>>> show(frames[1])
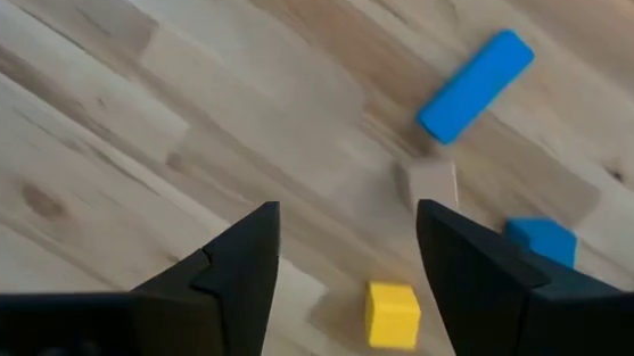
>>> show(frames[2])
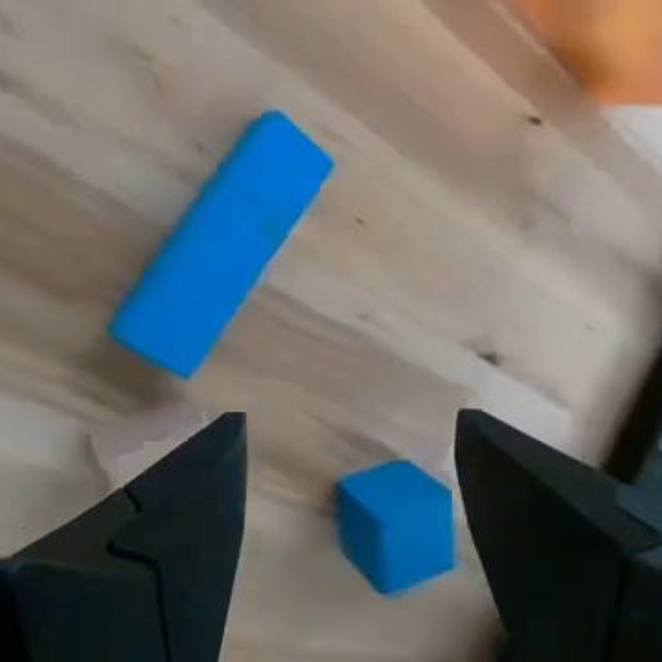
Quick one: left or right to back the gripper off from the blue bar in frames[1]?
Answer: left
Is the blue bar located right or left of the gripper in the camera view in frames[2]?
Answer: left
